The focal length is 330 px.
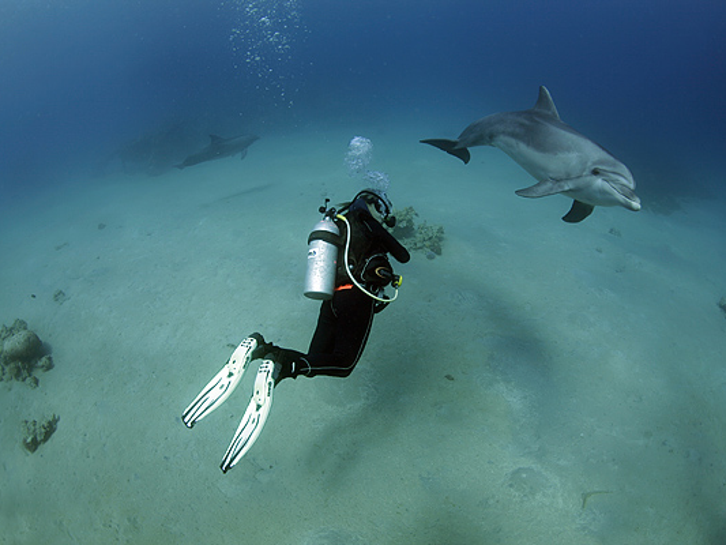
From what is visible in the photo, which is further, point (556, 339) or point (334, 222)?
point (556, 339)

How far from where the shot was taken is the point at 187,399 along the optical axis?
16.0 feet

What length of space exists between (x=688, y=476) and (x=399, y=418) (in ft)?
12.1

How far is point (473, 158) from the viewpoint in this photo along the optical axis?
67.7ft

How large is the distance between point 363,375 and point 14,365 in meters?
6.45

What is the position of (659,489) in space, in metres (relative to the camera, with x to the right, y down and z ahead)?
(3.53, 2.58, 3.70)

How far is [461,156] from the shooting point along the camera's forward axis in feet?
23.3

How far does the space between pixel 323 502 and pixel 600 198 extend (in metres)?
4.90

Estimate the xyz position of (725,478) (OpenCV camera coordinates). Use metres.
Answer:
(4.72, 2.69, 4.02)

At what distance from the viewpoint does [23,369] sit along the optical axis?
6248 millimetres

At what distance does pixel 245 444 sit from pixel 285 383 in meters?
2.04

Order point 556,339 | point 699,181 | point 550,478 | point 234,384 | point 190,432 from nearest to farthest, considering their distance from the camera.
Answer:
point 234,384 → point 550,478 → point 190,432 → point 556,339 → point 699,181

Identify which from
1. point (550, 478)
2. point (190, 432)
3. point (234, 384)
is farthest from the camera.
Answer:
point (190, 432)

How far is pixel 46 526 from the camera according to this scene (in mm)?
4198

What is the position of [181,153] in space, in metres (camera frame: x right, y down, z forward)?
(-12.76, -8.43, 23.91)

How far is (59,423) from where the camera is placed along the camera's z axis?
5265mm

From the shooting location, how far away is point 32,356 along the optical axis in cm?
635

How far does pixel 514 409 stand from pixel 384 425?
1.75 m

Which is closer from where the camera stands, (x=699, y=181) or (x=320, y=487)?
(x=320, y=487)

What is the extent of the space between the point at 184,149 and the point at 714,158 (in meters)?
49.7

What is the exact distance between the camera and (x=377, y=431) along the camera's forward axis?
4067mm

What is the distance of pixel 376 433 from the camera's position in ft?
13.3

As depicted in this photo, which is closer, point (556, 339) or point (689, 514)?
point (689, 514)
